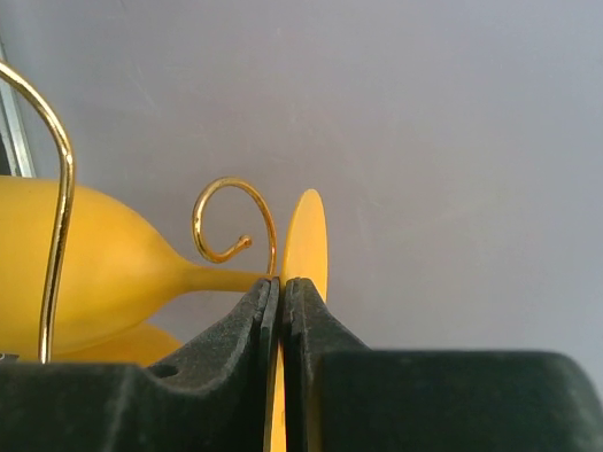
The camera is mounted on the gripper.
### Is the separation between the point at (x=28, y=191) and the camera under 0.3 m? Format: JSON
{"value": true}

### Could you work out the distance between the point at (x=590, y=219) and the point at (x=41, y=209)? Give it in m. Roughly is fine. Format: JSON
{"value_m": 0.25}

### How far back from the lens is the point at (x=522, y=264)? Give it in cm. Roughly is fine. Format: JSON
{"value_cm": 25}

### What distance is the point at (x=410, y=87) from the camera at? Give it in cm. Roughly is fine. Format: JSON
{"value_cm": 26}

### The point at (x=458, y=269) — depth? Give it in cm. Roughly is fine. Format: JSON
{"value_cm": 27}

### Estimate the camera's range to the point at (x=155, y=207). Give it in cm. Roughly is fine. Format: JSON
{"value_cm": 39}

